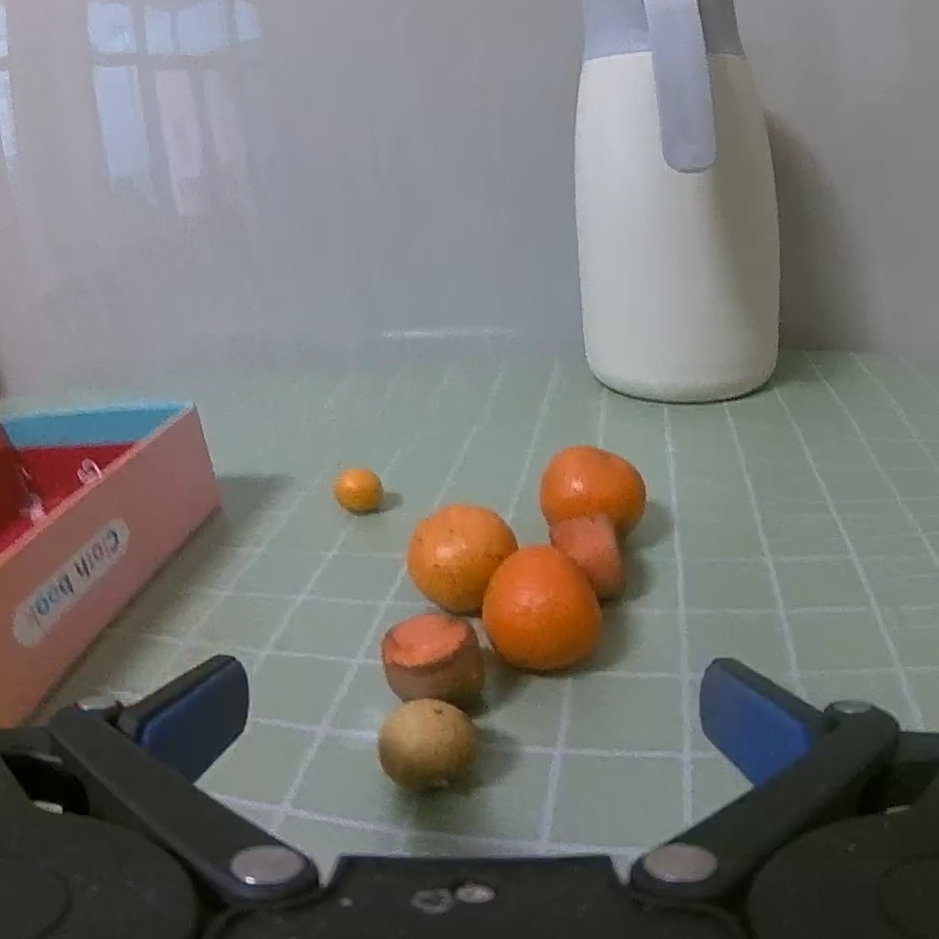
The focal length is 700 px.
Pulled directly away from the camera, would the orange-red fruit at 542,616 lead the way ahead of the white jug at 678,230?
no

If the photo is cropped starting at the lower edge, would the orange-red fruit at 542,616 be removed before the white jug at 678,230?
yes

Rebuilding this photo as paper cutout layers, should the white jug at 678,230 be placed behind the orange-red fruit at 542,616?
yes

